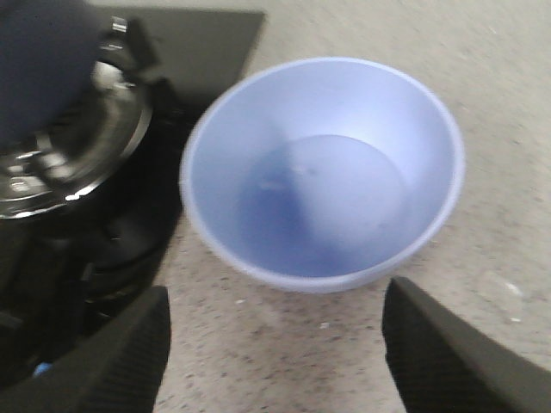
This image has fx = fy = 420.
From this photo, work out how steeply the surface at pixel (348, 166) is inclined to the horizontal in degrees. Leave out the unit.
27
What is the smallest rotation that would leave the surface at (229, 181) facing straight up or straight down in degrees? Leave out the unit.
68
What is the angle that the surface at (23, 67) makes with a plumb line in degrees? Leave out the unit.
1
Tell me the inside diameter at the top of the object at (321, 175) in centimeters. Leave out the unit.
14
